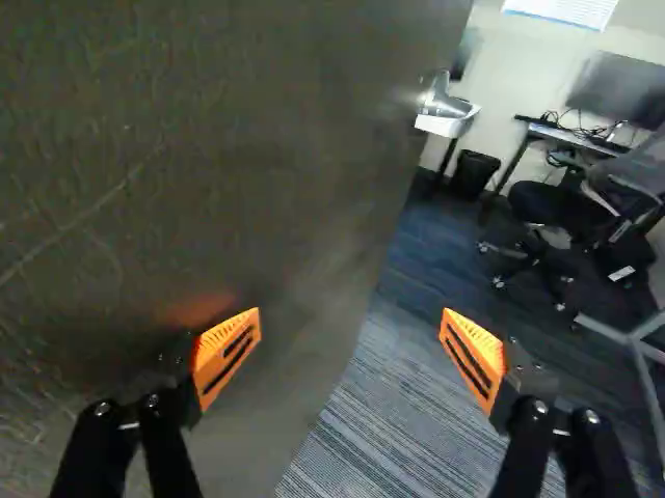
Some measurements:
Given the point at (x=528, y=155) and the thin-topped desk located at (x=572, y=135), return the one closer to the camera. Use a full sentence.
Between the point at (x=528, y=155) and the thin-topped desk located at (x=572, y=135), the one more in the foreground is the thin-topped desk located at (x=572, y=135).
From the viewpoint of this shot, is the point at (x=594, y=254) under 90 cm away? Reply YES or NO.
NO
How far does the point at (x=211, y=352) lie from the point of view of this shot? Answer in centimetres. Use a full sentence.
Measured from the camera, the point at (x=211, y=352) is 13.4 cm away.
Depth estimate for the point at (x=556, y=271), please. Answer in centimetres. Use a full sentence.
Relative to the camera, the point at (x=556, y=271) sits at a depth of 177.6 cm.
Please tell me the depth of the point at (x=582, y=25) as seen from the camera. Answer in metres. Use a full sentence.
From where the picture was taken, the point at (x=582, y=25) is about 1.650 m away.
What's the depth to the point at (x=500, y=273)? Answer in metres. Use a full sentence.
The range from the camera to the point at (x=500, y=273) is 1.694 m.
